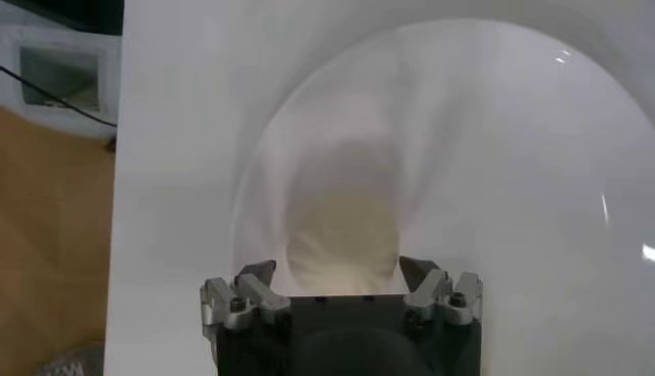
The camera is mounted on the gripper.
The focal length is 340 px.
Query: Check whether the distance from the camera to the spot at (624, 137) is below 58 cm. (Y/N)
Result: Y
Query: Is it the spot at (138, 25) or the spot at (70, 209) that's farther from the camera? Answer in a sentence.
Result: That's the spot at (70, 209).
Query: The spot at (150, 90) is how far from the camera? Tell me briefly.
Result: Estimated at 25.0 cm.
